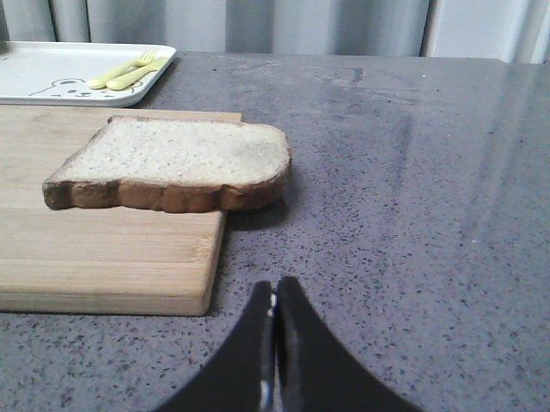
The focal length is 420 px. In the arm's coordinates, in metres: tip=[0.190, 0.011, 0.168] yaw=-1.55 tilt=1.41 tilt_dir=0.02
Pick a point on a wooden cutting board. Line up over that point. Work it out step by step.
Wooden cutting board: pixel (117, 259)
Going straight down, the gripper lands: below the image
Gap right in the image: about -0.081 m
Gap up in the image: about 0.082 m
Image right, in the arm's axes = (cos(yaw), sin(yaw)) = (cos(-1.55), sin(-1.55)) = (0.021, -1.000)
Image up, in the arm's axes = (-sin(yaw), cos(yaw)) = (1.000, 0.021)
Move = gap right * image right + gap up * image up = -0.081 * (0.021, -1.000) + 0.082 * (1.000, 0.021) = (0.080, 0.083) m
Goal = tip + move = (0.190, 0.011) + (0.080, 0.083) = (0.270, 0.094) m
Distance to move = sqrt(0.080^2 + 0.083^2) = 0.115 m
Lined up to begin with (within 0.02 m)? 0.115 >= 0.02, so no
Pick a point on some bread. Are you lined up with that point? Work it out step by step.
Bread: pixel (176, 166)
Going straight down, the gripper lands: below the image
Gap right in the image: about -0.064 m
Gap up in the image: about 0.152 m
Image right, in the arm's axes = (cos(yaw), sin(yaw)) = (cos(-1.55), sin(-1.55)) = (0.021, -1.000)
Image up, in the arm's axes = (-sin(yaw), cos(yaw)) = (1.000, 0.021)
Move = gap right * image right + gap up * image up = -0.064 * (0.021, -1.000) + 0.152 * (1.000, 0.021) = (0.151, 0.067) m
Goal = tip + move = (0.190, 0.011) + (0.151, 0.067) = (0.341, 0.078) m
Distance to move = sqrt(0.151^2 + 0.067^2) = 0.165 m
Lined up (within 0.02 m)? 0.165 >= 0.02, so no
